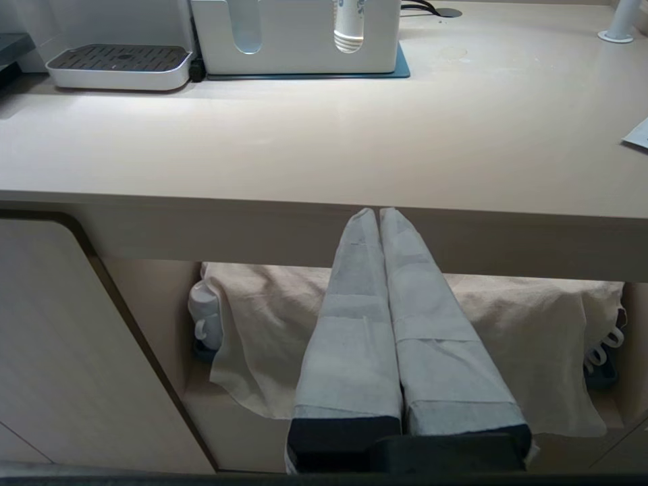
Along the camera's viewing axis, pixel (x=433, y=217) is 43.5 centimetres out.
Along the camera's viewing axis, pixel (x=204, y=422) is 88.0 centimetres out.
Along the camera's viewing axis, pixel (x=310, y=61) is 63.4 centimetres out.
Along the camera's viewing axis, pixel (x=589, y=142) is 51.2 centimetres out.
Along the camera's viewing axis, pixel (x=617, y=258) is 45.5 centimetres out.
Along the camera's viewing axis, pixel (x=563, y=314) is 70.7 centimetres out.
